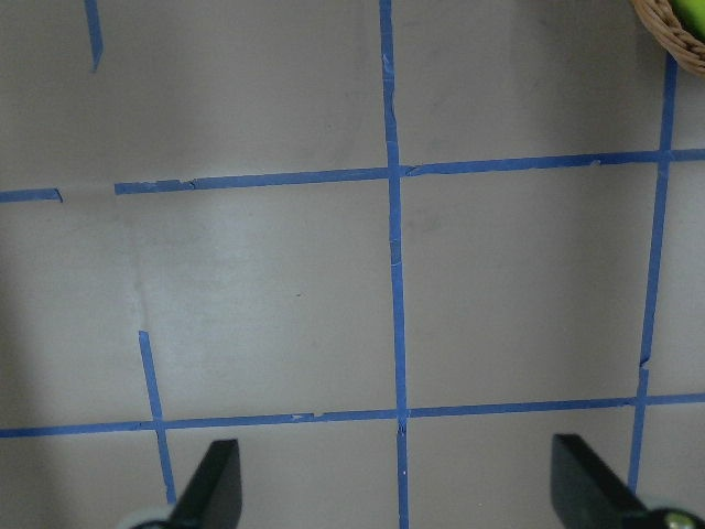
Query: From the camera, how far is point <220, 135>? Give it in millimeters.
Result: Maybe 441 mm.
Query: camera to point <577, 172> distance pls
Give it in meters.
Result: Estimated at 0.447 m.
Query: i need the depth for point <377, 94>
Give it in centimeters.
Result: Roughly 43.2 cm.
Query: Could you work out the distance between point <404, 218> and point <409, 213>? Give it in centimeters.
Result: ~0.6 cm
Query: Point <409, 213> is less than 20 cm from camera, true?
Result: Nope
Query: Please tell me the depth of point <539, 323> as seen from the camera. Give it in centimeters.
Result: Somewhere near 48.4 cm.
